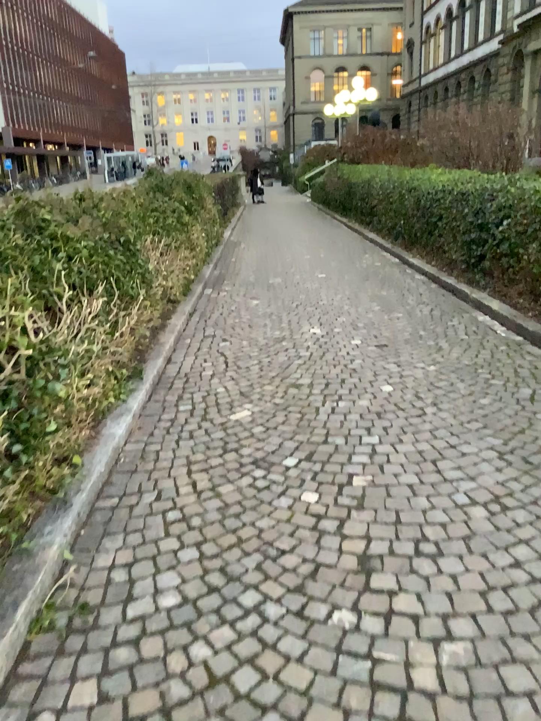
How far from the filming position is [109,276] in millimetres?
4117

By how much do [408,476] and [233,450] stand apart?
0.94m

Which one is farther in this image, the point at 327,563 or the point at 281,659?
the point at 327,563

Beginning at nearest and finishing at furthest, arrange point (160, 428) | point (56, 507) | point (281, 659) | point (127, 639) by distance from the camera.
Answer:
1. point (281, 659)
2. point (127, 639)
3. point (56, 507)
4. point (160, 428)

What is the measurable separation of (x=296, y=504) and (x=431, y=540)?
24.1 inches

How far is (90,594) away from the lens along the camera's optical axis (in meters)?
2.17

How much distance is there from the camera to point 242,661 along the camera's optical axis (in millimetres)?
1826

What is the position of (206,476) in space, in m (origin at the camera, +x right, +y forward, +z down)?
(-0.32, 2.98, 0.62)

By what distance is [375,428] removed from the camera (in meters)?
3.40

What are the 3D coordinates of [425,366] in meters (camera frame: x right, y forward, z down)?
(1.14, 4.34, 0.10)

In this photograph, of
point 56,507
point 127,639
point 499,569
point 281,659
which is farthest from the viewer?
point 56,507

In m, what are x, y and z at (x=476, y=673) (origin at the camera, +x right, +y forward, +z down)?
(0.61, 1.75, 0.94)

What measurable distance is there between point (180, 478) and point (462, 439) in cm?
151

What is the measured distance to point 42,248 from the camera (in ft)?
10.2

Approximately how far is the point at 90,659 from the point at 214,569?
545mm

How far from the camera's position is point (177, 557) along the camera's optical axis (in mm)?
2350

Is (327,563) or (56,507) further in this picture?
(56,507)

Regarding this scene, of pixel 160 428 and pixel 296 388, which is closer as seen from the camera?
pixel 160 428

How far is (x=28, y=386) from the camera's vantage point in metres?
2.66

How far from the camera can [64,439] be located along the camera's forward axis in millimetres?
2875

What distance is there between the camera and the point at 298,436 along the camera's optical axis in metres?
3.36

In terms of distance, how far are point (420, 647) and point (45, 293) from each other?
2.32 meters

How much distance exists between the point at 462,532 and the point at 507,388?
1.75 metres
